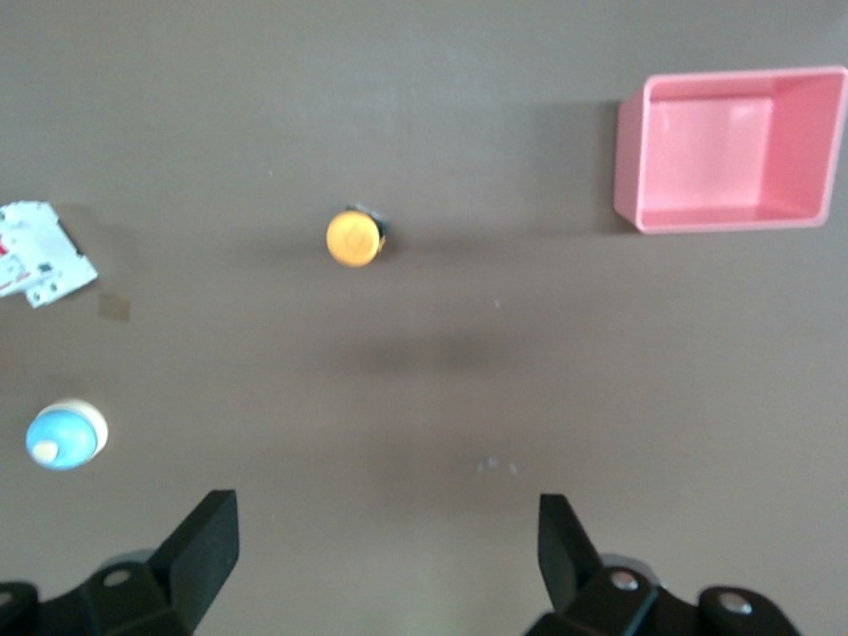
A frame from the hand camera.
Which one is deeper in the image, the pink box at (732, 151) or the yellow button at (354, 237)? the pink box
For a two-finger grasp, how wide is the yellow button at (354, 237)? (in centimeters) 4.0 centimetres
